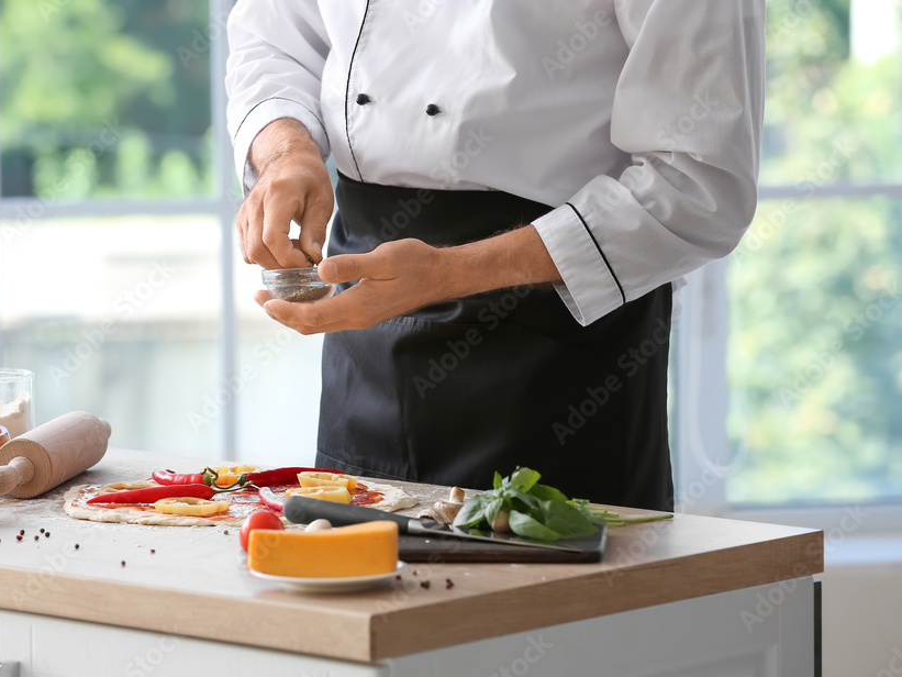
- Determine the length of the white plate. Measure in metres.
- I'd put the white plate at 0.11 m.
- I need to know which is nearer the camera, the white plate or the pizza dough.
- Looks like the white plate.
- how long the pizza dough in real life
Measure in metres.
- Roughly 0.31 m.
